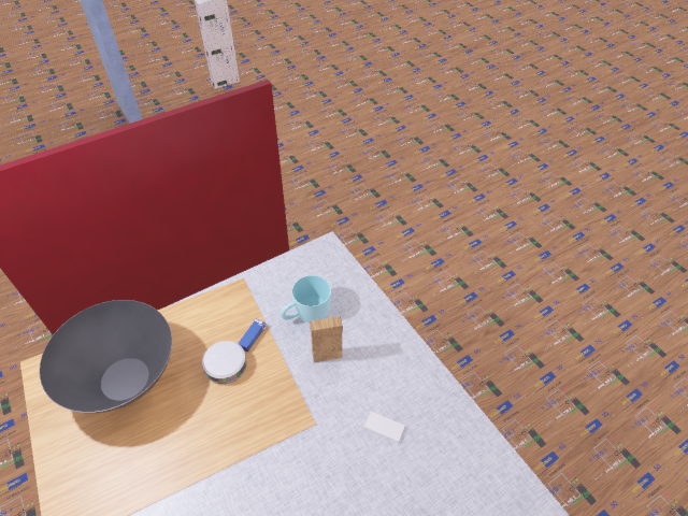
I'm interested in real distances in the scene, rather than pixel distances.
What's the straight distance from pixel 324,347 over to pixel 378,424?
approximately 179 mm
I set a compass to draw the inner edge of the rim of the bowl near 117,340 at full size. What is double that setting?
approximately 233 mm
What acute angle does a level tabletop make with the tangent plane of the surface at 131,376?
approximately 0 deg
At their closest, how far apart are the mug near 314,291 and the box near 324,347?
approximately 67 mm
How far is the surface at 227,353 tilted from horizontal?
approximately 0 deg
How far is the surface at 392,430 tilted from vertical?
approximately 90 deg
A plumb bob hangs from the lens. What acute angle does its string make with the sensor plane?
approximately 50 deg
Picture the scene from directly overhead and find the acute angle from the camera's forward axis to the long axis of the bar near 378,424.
approximately 67 deg
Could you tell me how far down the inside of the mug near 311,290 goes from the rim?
approximately 68 mm
